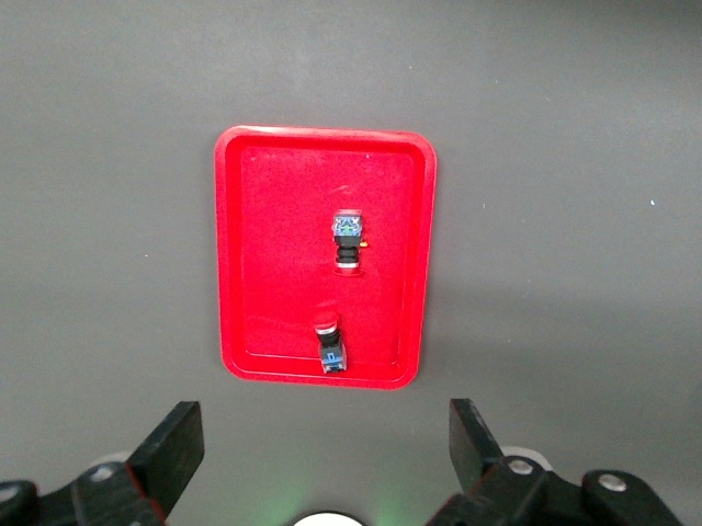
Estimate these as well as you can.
Question: Find the distance between the spot at (x=156, y=460) and the spot at (x=99, y=149). I need it in centimetres. A rough figure will do.
Answer: 54

Question: I'd like the distance from the camera to the spot at (x=79, y=368). I need it in centimetres. A rough figure will do.
Answer: 62

Question: Find the distance between the spot at (x=521, y=122) and the camera. I need it in centimetres. A rough figure will do.
Answer: 51

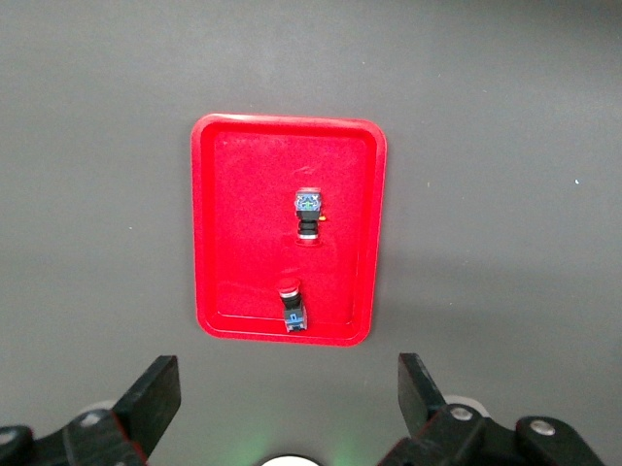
Question: Find the distance between the spot at (x=153, y=355) and the spot at (x=280, y=341). I need it in centimetres. A rough figure will do.
Answer: 23

Question: I'd like the distance from the camera to the spot at (x=344, y=148). I need it in centimetres. A rough figure will do.
Answer: 53

Question: Find the distance between the spot at (x=465, y=311) and the camera. I need it in centimetres. A rough figure will do.
Answer: 58

